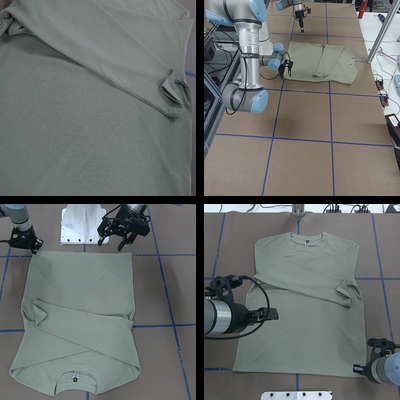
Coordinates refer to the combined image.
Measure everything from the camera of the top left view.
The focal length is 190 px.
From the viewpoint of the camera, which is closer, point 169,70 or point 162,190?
point 162,190

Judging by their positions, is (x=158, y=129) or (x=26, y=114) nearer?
(x=26, y=114)

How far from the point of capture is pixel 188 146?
50.6cm

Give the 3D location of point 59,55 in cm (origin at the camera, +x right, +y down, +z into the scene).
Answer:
(-7.7, -8.6, 38.1)

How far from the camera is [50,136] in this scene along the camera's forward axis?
347mm

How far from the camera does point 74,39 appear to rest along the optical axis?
398 millimetres

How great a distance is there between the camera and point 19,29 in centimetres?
33.8

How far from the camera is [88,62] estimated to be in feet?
1.33

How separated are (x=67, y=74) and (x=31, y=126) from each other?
0.401ft

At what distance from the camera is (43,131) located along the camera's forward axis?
0.34 meters

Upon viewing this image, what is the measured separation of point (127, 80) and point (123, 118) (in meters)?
0.09

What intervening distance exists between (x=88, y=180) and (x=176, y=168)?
243 mm

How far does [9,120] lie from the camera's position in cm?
32.0

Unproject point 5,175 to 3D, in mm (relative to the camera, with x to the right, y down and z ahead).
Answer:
(-150, 126, 304)

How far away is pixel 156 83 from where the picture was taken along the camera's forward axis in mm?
493

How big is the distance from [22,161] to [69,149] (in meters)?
0.08

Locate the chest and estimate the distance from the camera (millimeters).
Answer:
(126, 61), 456 millimeters

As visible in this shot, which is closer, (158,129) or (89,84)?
(89,84)
